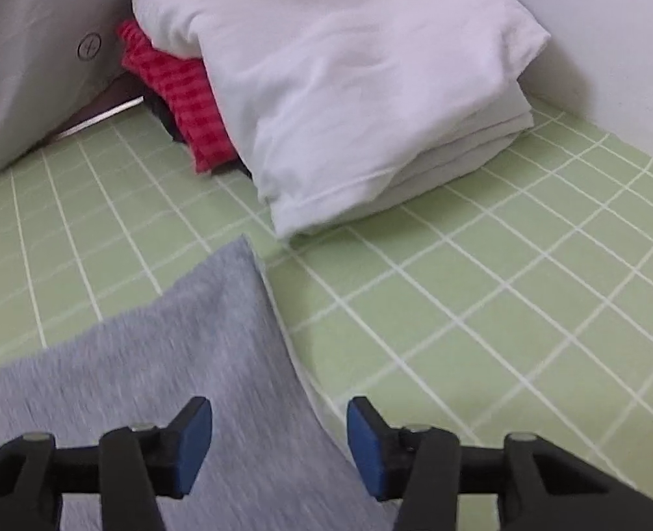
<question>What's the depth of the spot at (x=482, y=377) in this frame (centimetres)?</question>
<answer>21.1</answer>
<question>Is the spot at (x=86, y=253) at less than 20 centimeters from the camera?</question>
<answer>no</answer>
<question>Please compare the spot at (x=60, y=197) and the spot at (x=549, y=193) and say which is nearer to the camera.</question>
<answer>spot at (x=549, y=193)</answer>
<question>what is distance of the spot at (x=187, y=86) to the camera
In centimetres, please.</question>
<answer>34.3</answer>
